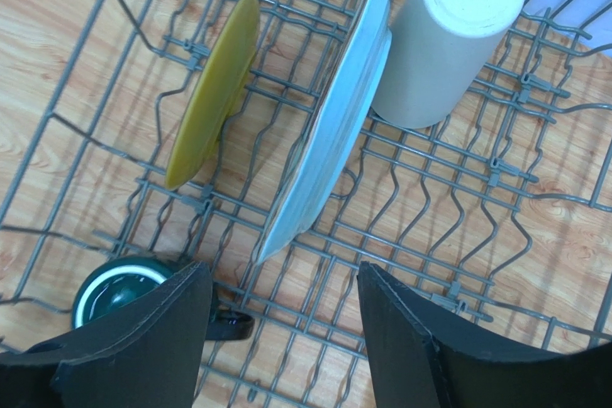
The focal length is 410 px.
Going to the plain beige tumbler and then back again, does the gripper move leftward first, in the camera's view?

No

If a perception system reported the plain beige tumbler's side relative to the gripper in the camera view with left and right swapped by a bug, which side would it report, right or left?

Left

